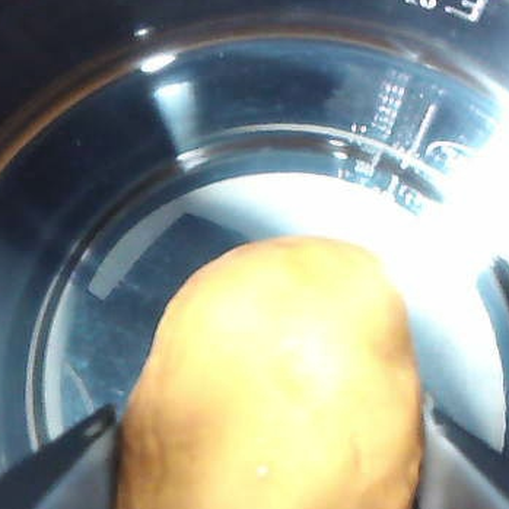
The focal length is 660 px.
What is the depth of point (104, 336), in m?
0.17
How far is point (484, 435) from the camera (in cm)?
17.1
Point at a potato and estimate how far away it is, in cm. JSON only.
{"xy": [266, 429], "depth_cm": 10.7}
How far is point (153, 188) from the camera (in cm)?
17.9
